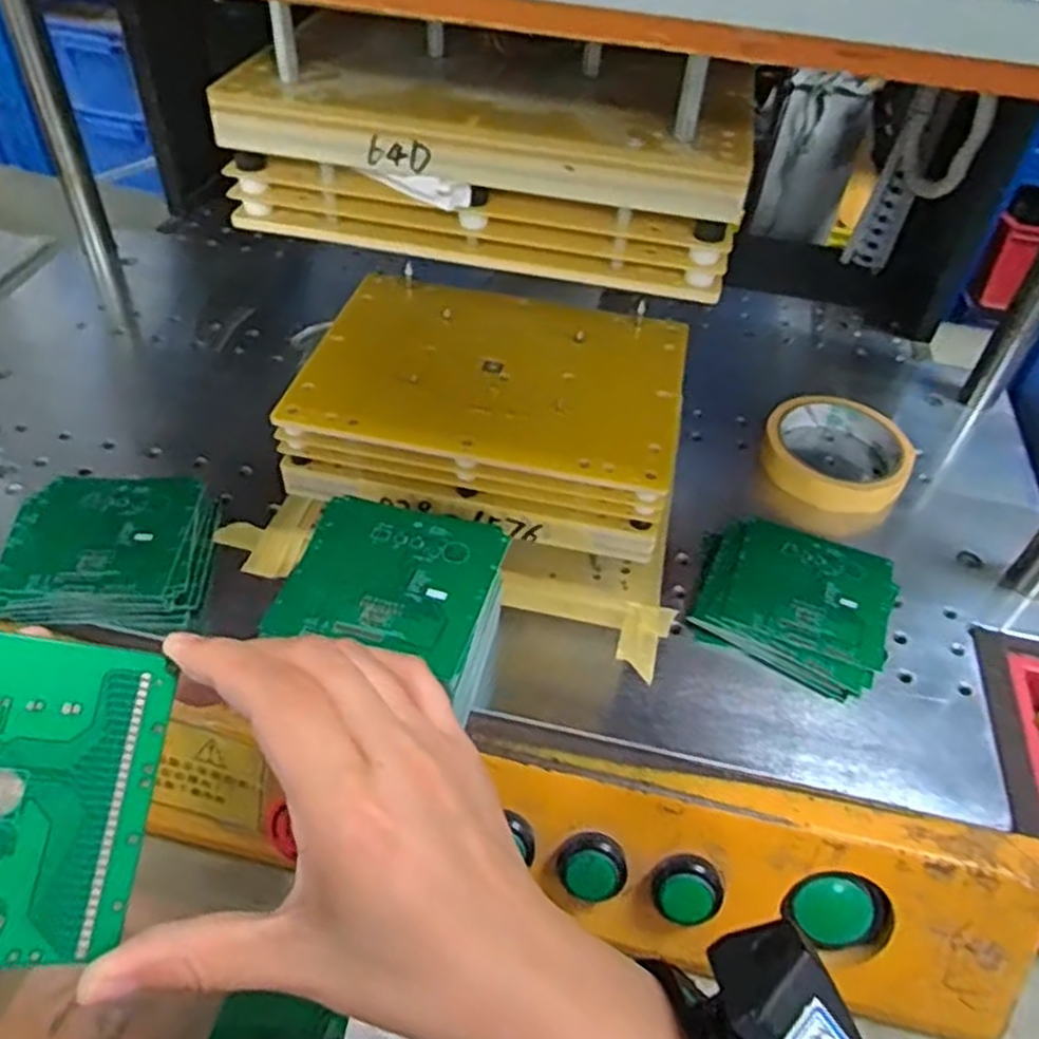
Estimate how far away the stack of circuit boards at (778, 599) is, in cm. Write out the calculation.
Opposite edges: (698, 577), (887, 637)
True size ≈ 10.9 cm
Apparent size = √((887 - 698)² + (637 - 577)²) = 198 px
Focal length ≈ 820 px
Depth = focal length × true size / apparent size = 820 × 10.9 / 198 = 45.1 cm
